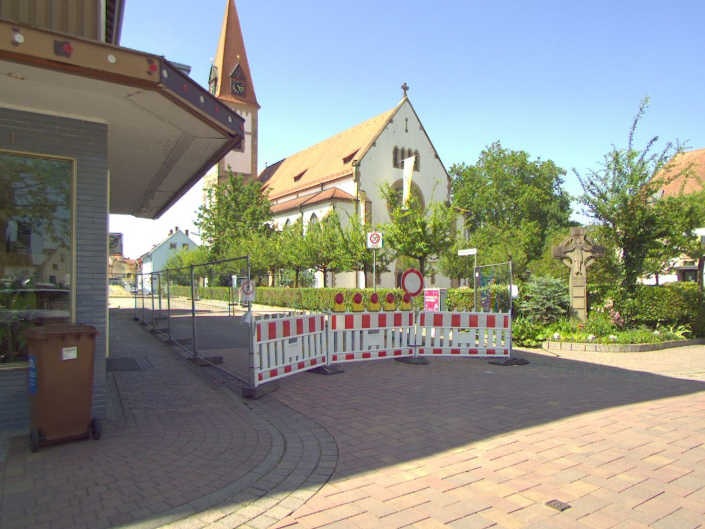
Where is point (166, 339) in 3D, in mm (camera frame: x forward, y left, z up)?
(12903, 5043, -1941)

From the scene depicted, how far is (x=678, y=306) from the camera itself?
541 inches

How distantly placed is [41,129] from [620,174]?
14.0 meters

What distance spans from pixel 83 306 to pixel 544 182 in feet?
240

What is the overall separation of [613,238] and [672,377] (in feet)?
21.2

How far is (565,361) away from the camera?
10.5 meters

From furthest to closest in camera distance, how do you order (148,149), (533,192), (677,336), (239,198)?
(533,192), (239,198), (677,336), (148,149)

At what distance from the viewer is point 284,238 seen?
29563 mm

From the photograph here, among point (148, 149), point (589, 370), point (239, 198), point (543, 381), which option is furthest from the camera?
point (239, 198)

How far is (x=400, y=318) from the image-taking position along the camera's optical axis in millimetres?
10125

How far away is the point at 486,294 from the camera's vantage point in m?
14.7

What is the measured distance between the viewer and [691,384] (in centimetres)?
807

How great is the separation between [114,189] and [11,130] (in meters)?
4.64

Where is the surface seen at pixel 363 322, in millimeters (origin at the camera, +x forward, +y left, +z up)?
(9570, -204, -1089)

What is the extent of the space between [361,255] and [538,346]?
31.8ft

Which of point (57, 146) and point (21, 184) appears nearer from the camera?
point (57, 146)

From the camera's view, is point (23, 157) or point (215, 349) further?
point (215, 349)

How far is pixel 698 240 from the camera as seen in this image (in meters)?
14.1

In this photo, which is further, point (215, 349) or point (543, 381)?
point (215, 349)

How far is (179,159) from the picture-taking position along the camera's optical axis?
691 centimetres

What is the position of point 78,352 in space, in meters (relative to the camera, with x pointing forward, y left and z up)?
(4.35, 2.54, -0.78)

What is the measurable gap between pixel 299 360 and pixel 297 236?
55.7 ft

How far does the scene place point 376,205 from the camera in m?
46.7
